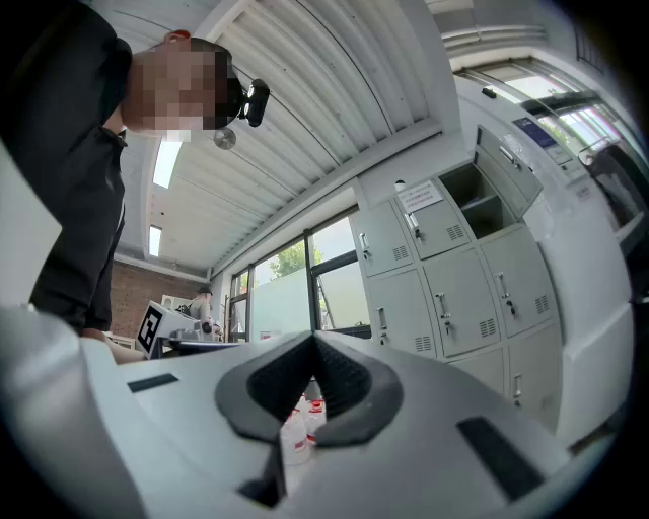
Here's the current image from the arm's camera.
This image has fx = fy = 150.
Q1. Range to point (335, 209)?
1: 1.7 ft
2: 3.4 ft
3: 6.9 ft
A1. 3

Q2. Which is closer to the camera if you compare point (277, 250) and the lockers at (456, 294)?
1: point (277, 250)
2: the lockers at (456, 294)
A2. 2

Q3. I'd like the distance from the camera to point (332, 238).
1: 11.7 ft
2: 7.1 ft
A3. 2

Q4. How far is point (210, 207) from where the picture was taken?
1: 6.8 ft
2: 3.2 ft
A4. 1

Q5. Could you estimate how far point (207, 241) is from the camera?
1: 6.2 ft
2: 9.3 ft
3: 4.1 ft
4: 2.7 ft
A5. 2

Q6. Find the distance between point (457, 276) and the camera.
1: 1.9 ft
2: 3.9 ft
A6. 1

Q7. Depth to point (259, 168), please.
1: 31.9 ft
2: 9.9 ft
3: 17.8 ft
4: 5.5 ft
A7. 4

